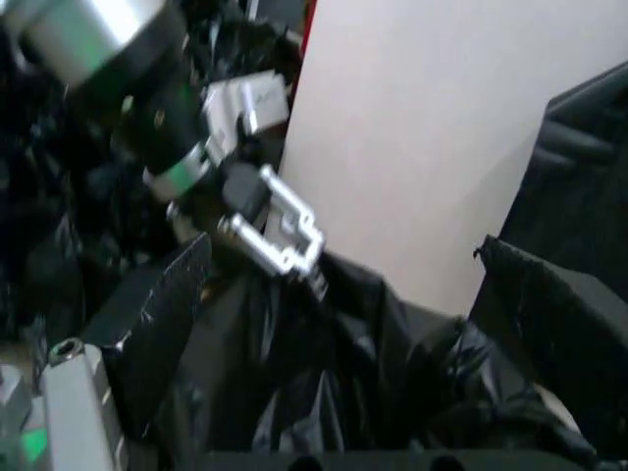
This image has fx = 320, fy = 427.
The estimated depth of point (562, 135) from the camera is 350 millimeters.
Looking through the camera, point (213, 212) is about 200 millimeters away.
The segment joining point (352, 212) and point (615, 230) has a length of 373 millimeters.
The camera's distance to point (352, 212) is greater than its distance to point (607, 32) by 243 millimeters.
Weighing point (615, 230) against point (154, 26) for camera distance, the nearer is point (154, 26).
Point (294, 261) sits 200 millimeters from the camera.
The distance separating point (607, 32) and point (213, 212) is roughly 480 millimeters.
